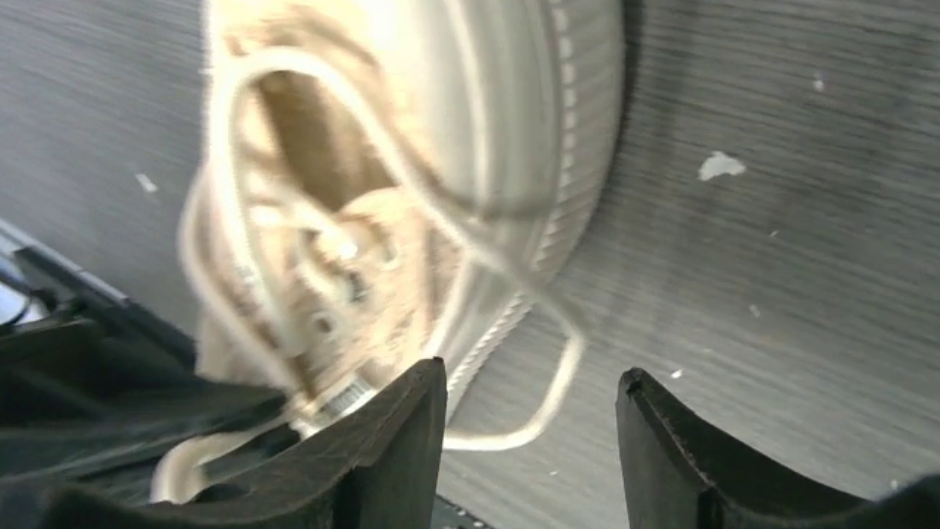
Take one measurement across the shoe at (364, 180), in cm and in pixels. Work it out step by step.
Actual span: about 10.2 cm
Opposite edges: (203, 164), (595, 203)
Span in the image = sqrt((595 - 203)^2 + (203 - 164)^2) = 394 px
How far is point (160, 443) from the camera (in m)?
0.14
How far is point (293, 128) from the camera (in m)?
0.15
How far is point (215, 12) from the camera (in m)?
0.14
